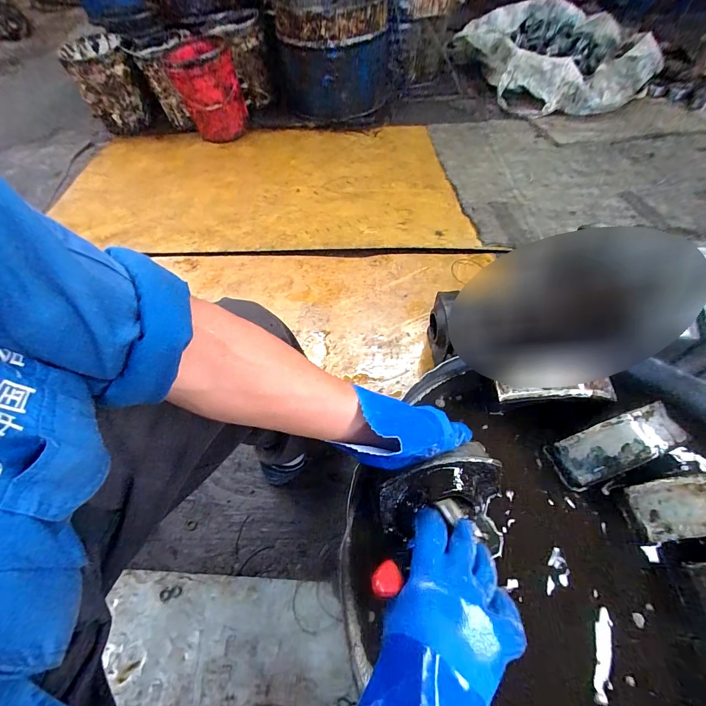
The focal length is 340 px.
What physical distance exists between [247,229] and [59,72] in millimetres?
1699

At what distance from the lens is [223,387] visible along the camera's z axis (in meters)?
0.300

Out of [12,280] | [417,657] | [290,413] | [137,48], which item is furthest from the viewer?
[137,48]

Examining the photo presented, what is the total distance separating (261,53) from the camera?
5.275 ft

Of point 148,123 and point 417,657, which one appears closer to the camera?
point 417,657

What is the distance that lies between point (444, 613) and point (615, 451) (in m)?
0.316

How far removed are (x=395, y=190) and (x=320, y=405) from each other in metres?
1.388

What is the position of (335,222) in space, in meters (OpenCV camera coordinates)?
(-0.069, -0.496, 1.305)

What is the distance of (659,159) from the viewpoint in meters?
1.676

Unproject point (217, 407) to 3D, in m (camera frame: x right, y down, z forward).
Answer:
(-0.123, 0.050, 0.308)

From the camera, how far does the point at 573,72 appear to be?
6.327 feet

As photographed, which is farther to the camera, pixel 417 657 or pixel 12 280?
pixel 417 657

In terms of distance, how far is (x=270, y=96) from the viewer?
5.680ft

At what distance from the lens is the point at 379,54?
1.715m

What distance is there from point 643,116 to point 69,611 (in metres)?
3.018

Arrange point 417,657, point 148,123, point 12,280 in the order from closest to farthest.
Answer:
point 12,280 → point 417,657 → point 148,123

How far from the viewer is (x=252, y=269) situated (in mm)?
1195

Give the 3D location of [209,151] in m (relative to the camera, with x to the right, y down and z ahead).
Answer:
(-0.660, -0.924, 1.580)

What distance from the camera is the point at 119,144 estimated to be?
1.705 m

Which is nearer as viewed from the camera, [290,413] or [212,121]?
[290,413]

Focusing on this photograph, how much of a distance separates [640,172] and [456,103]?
1.001 metres

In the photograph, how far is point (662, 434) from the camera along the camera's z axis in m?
0.439

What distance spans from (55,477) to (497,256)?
1303 millimetres
